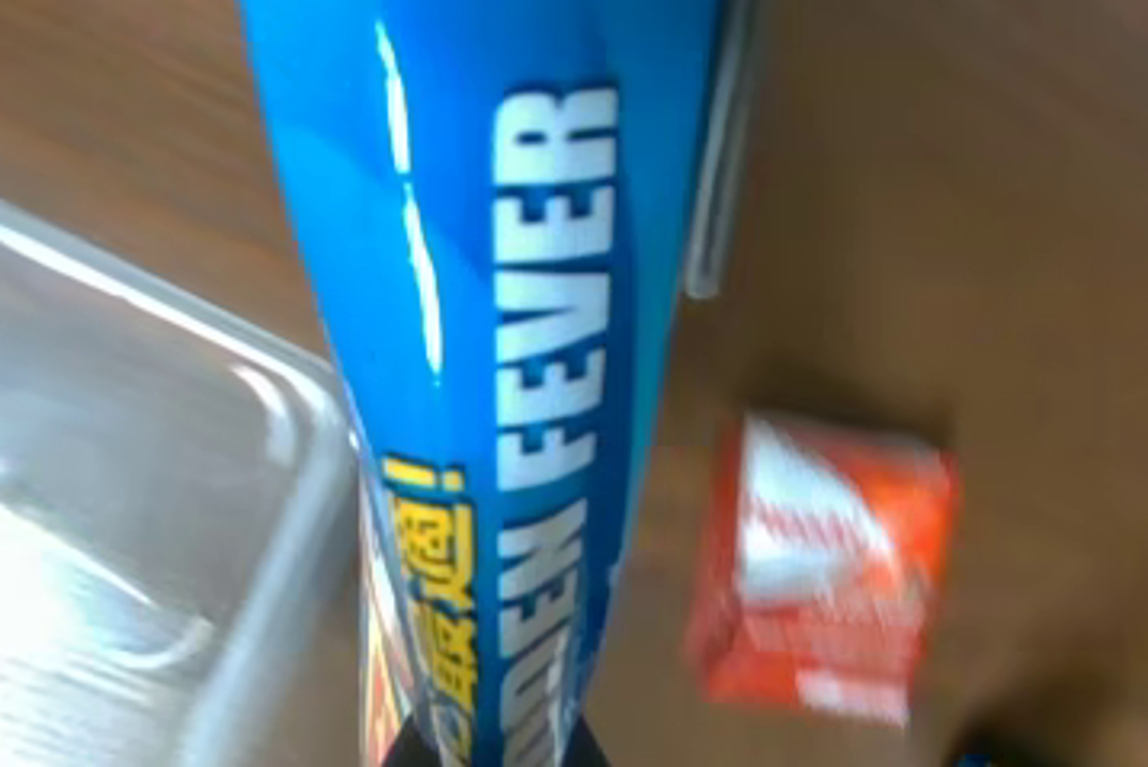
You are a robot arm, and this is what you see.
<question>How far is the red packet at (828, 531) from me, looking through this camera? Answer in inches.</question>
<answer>Estimated at 12.4 in.</answer>
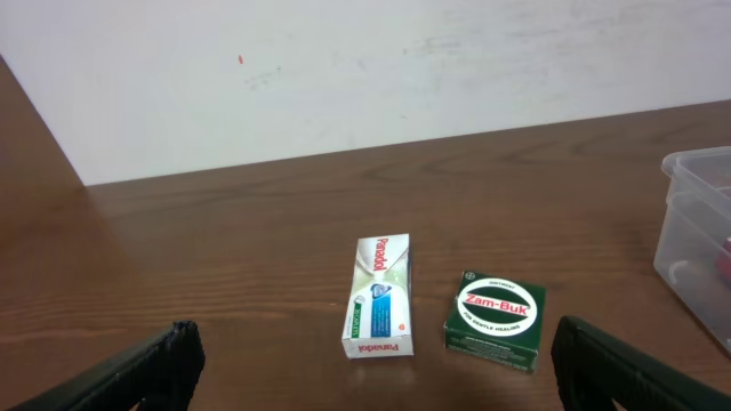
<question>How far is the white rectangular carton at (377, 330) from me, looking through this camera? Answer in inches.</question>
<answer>Estimated at 10.6 in.</answer>
